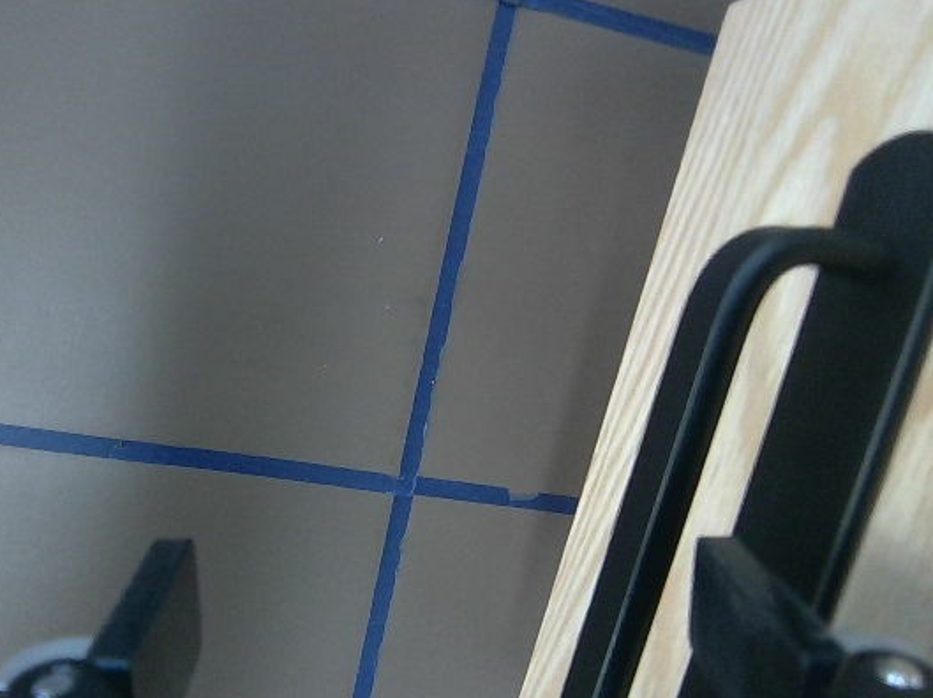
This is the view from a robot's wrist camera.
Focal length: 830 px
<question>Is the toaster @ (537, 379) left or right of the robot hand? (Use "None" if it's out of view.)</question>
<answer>None</answer>
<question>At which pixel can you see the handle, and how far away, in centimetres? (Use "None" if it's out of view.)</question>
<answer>(702, 404), 13.8 centimetres</answer>
